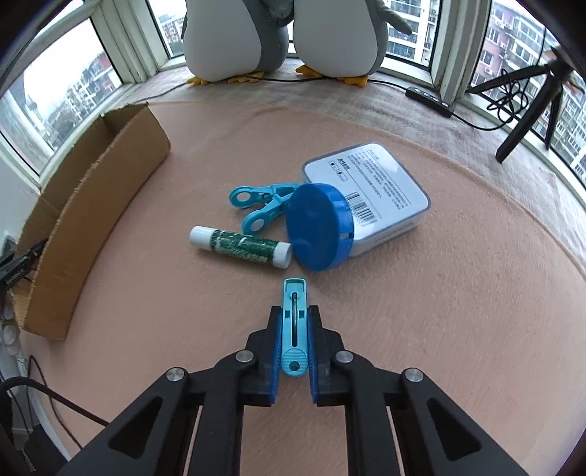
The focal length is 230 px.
* **true width of the green-and-white glue stick at (240,247):** 0.016 m
* **camera range to the teal plastic clothes peg at (293,329):** 0.102 m
* **depth at the pink felt mat at (439,311):** 0.123 m
* **the teal plastic clothes peg at (293,329) ↔ the green-and-white glue stick at (240,247) distance:** 0.062 m
